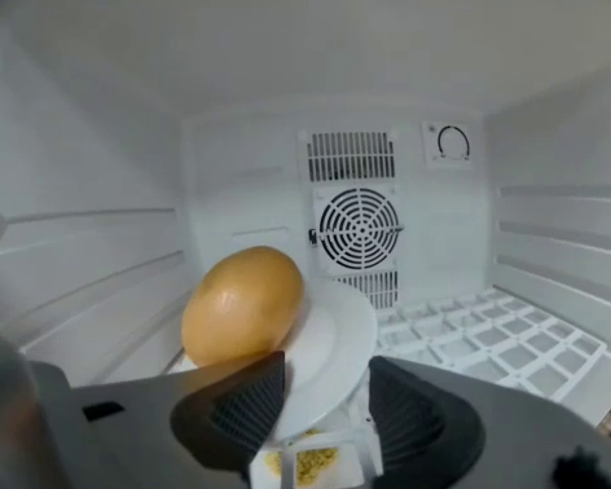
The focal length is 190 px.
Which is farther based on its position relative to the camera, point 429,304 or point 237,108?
point 429,304

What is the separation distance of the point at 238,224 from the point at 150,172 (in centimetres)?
9.2

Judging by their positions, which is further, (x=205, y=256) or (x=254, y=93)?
(x=205, y=256)

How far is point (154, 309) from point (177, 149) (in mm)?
152

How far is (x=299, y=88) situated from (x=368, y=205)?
121mm

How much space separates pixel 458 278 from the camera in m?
0.190

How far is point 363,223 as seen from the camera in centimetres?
18.5

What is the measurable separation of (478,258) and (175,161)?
0.352 m

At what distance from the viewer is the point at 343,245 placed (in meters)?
0.189

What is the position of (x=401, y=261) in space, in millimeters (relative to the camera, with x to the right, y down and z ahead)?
(101, 18, 190)

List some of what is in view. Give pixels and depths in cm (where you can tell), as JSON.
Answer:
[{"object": "white plate", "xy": [339, 334]}, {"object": "white wire shelf", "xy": [495, 334]}, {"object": "fan grille", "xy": [359, 228], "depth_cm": 18.5}, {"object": "round golden-brown bun", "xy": [242, 305]}]

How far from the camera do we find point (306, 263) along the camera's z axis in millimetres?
194

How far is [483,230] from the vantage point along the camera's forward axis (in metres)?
0.179

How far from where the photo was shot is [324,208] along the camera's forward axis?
0.603 ft

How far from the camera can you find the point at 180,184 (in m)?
0.181

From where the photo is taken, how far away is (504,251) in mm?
160

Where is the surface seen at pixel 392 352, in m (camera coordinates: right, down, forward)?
(0.064, 0.081, 0.125)
